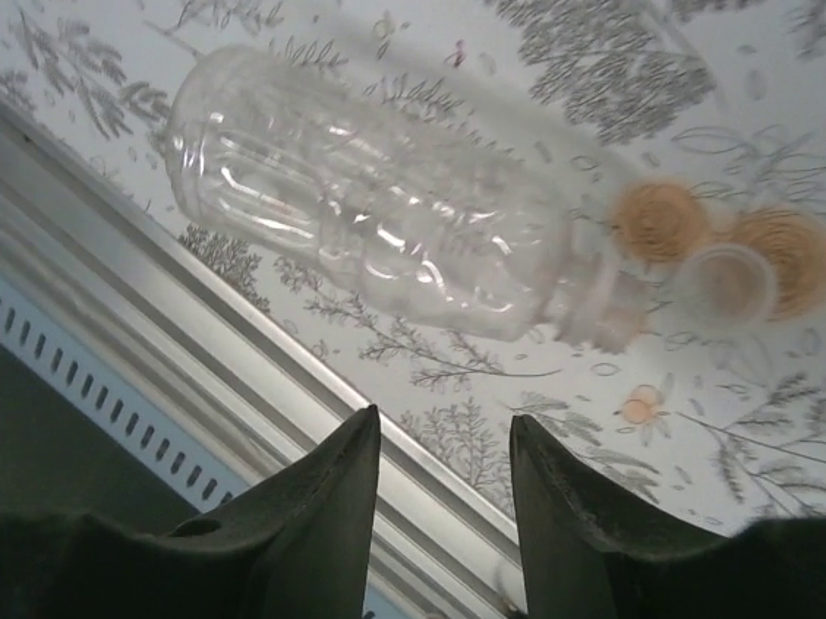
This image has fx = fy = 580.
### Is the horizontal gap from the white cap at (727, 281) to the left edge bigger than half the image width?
yes

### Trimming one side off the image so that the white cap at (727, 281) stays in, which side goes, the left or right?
left

